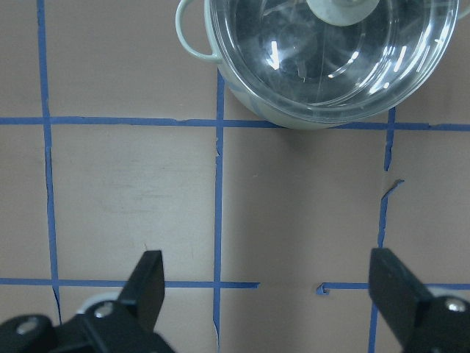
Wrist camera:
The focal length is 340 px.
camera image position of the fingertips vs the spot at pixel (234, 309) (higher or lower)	higher
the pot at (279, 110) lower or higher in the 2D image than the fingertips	higher
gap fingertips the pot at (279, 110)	8.5 in
